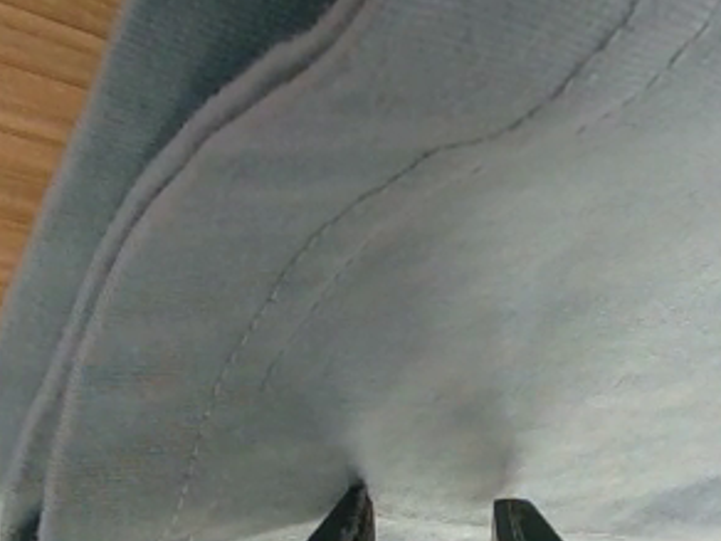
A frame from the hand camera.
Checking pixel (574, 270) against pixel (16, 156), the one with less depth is pixel (16, 156).
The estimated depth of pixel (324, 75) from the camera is 0.090 m.
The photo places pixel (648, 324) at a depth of 0.132 m.
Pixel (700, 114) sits 0.104 m from the camera.
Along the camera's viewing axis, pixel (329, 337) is 0.121 m out.
